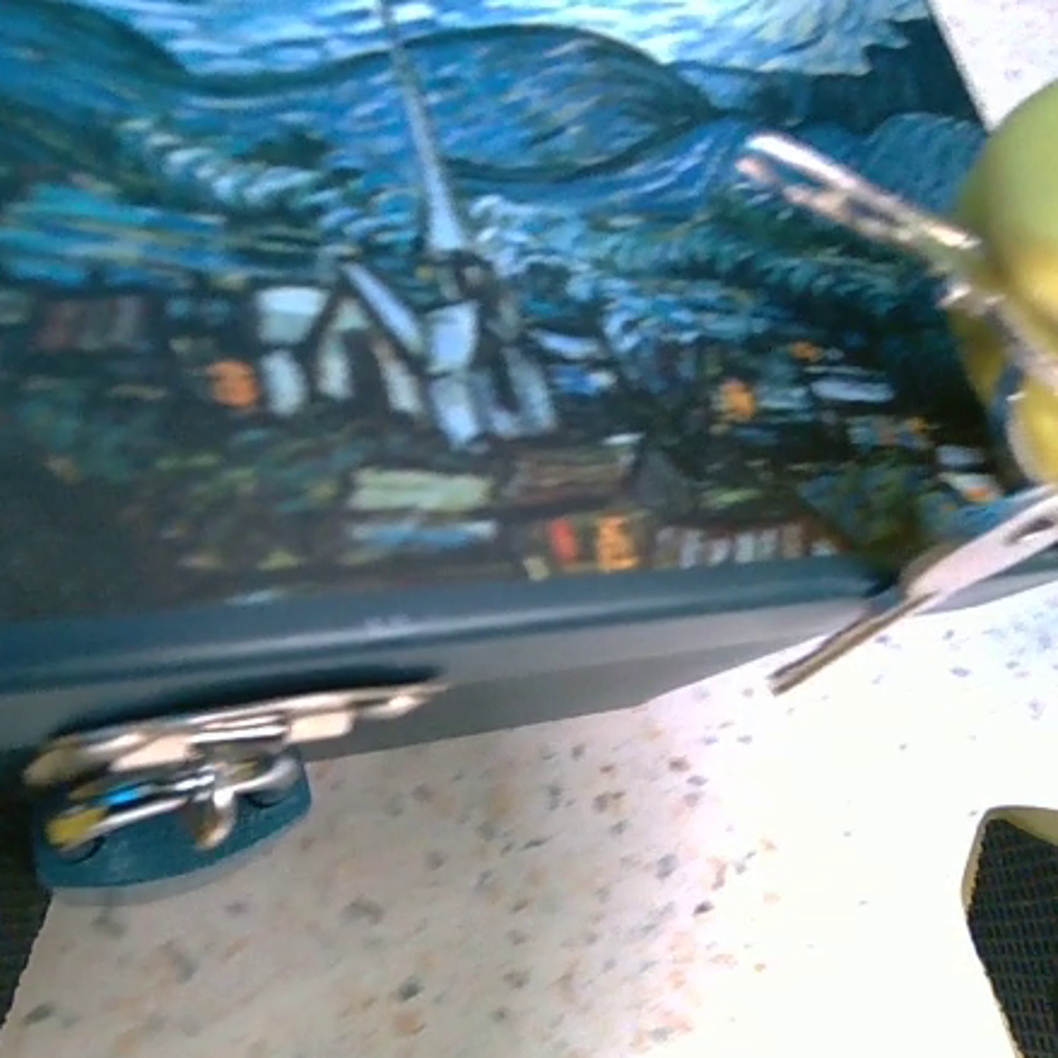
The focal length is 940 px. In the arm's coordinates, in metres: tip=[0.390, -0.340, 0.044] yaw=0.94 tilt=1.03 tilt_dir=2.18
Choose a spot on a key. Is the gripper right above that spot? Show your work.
Key: at (1039, 521)
Spot straight below the gripper: (384, 881)
Gap right in the picture ≈ 0.014 m
Gap up in the picture ≈ 0.016 m
Picture right, in the arm's axes = (cos(yaw), sin(yaw)) = (cos(0.94), sin(0.94)) = (0.590, 0.808)
Picture up, in the arm's axes = (-sin(yaw), cos(yaw)) = (-0.808, 0.590)
Move = gap right · picture right + gap up · picture up = 0.014 · (0.590, 0.808) + 0.016 · (-0.808, 0.590) = (-0.005, 0.021) m
New position = tip + move = (0.390, -0.340) + (-0.005, 0.021) = (0.385, -0.319) m
Distance to move = √((-0.005)² + 0.021²) = 0.022 m
Lined up (within 0.02 m)? 0.022 ≥ 0.02, so no
